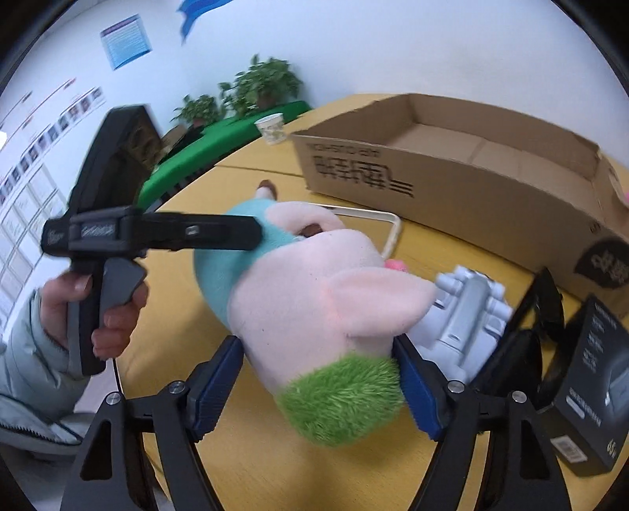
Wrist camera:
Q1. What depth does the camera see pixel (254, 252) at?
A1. About 118mm.

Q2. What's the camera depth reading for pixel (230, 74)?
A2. About 1230mm.

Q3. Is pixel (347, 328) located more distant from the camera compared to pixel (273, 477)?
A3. No.

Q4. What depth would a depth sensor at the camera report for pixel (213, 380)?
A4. About 79mm.

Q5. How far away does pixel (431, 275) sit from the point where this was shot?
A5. About 186mm.

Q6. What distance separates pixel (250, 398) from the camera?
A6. About 160mm.

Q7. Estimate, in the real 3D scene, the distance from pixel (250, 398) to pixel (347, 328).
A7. About 115mm.

